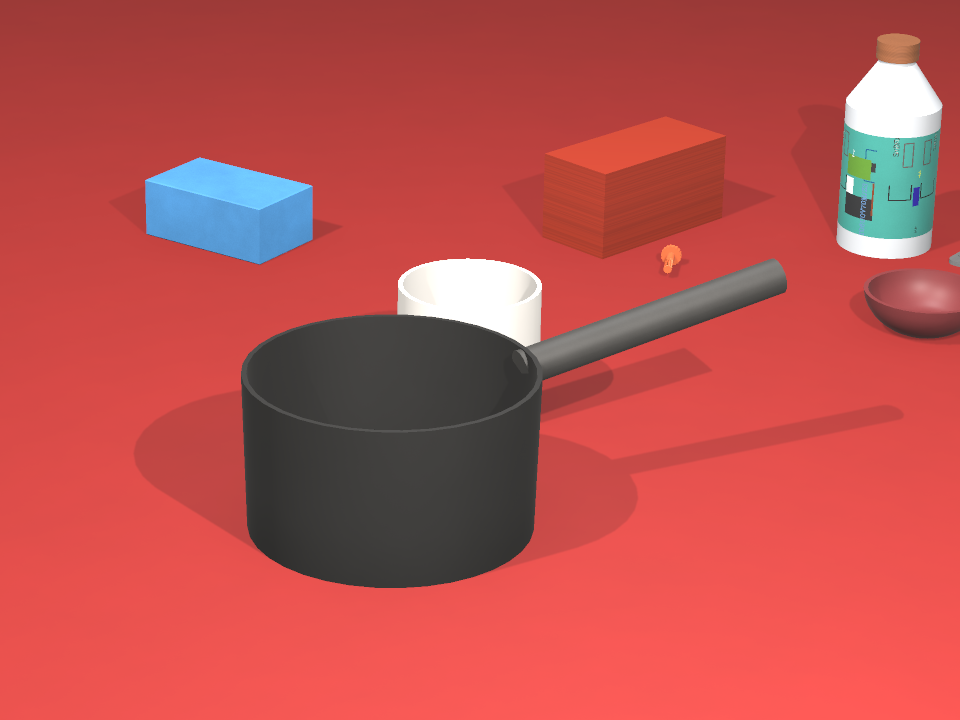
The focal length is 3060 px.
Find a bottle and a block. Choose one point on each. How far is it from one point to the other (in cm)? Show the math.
Bottle: at (890, 156), depth: about 214.0 cm
Block: at (633, 186), depth: about 215.9 cm
Offset in the image plane: about 18.0 cm
Depth offset = 215.9 - 214.0 = 1.9 cm
Total distance = sqrt(offset in the image plane^2 + depth offset^2) = sqrt(18.0^2 + 1.9^2) = 18.1 cm
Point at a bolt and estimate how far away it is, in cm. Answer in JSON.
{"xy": [670, 257], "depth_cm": 213.6}
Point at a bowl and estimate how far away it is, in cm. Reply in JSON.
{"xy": [916, 301], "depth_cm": 207.2}
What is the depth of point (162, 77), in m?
2.527
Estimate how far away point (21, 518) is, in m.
1.756
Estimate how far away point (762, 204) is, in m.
2.269
